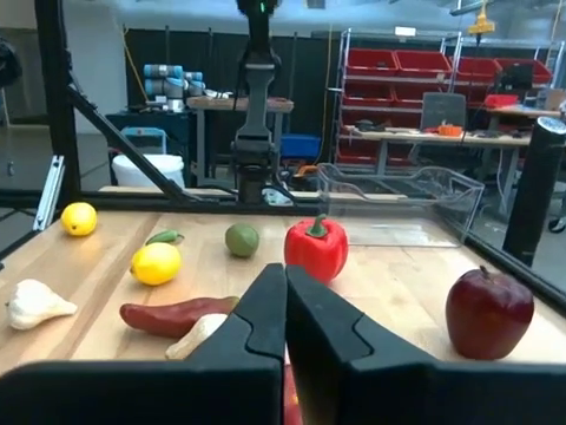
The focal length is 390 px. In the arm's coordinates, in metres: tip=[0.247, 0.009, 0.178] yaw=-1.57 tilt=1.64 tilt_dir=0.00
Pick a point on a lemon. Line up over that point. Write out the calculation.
Lemon: at (156, 261)
Going straight down, the gripper lands: below the picture
Offset right in the picture ~ -0.130 m
Offset up in the picture ~ 0.332 m
Picture right, in the arm's axes = (cos(yaw), sin(yaw)) = (cos(-1.57), sin(-1.57)) = (0.001, -1.000)
Picture up, in the arm's axes = (-sin(yaw), cos(yaw)) = (1.000, 0.001)
Move = offset right * picture right + offset up * picture up = -0.130 * (0.001, -1.000) + 0.332 * (1.000, 0.001) = (0.332, 0.130) m
Target = tip + move = (0.247, 0.009) + (0.332, 0.130) = (0.579, 0.139) m
Length of the move = sqrt(0.332**2 + 0.130**2) = 0.357 m
Lined up already (within 0.02 m)? 0.357 >= 0.02, so no
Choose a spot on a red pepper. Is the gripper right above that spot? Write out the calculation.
Red pepper: at (315, 237)
Going straight down, the gripper lands: below the picture
Offset right in the picture ~ 0.066 m
Offset up in the picture ~ 0.351 m
Picture right, in the arm's axes = (cos(yaw), sin(yaw)) = (cos(-1.57), sin(-1.57)) = (0.001, -1.000)
Picture up, in the arm's axes = (-sin(yaw), cos(yaw)) = (1.000, 0.001)
Move = offset right * picture right + offset up * picture up = 0.066 * (0.001, -1.000) + 0.351 * (1.000, 0.001) = (0.351, -0.066) m
Target = tip + move = (0.247, 0.009) + (0.351, -0.066) = (0.598, -0.057) m
Length of the move = sqrt(0.351**2 + (-0.066)**2) = 0.357 m
Lined up (within 0.02 m)? 0.357 >= 0.02, so no
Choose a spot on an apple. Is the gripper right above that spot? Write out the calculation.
Apple: at (491, 301)
Going straight down, the gripper lands: below the picture
Offset right in the picture ~ 0.204 m
Offset up in the picture ~ 0.208 m
Picture right, in the arm's axes = (cos(yaw), sin(yaw)) = (cos(-1.57), sin(-1.57)) = (0.001, -1.000)
Picture up, in the arm's axes = (-sin(yaw), cos(yaw)) = (1.000, 0.001)
Move = offset right * picture right + offset up * picture up = 0.204 * (0.001, -1.000) + 0.208 * (1.000, 0.001) = (0.208, -0.204) m
Target = tip + move = (0.247, 0.009) + (0.208, -0.204) = (0.455, -0.195) m
Length of the move = sqrt(0.208**2 + (-0.204)**2) = 0.291 m
Lined up (within 0.02 m)? 0.291 >= 0.02, so no
